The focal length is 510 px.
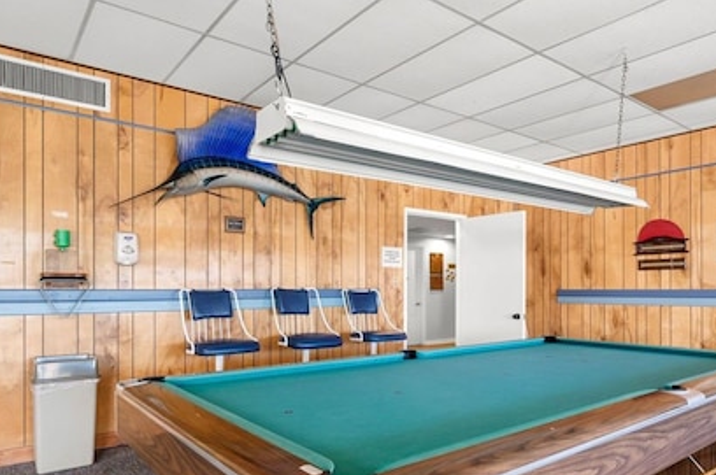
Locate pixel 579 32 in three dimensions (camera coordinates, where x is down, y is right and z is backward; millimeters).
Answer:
(-1223, 1343, -3081)

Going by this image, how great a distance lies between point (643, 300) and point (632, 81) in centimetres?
247

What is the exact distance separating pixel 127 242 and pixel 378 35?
7.71ft

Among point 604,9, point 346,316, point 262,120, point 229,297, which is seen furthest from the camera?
point 346,316

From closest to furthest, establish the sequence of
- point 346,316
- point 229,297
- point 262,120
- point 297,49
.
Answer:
point 262,120
point 297,49
point 229,297
point 346,316

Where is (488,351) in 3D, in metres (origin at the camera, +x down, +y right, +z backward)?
(0.74, 0.85, -3.17)

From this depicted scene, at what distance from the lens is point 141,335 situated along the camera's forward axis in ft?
13.1

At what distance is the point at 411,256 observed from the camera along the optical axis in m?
9.18

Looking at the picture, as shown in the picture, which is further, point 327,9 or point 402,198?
point 402,198

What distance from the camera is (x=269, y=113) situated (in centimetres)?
194

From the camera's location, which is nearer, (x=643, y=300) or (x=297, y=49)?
(x=297, y=49)

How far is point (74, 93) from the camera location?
3.89m

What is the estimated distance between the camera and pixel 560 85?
12.5ft

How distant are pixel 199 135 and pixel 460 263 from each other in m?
3.57

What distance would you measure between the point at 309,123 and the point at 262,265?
2.88m

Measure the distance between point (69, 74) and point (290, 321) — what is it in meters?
2.46

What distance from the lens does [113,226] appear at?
13.1 feet

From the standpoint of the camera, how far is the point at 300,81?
3934mm

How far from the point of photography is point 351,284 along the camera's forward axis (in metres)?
5.16

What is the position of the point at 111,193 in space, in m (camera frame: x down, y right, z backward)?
(-0.30, -1.80, -4.01)

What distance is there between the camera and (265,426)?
153 centimetres

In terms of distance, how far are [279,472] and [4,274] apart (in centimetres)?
334

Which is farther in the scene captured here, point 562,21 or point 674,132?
point 674,132
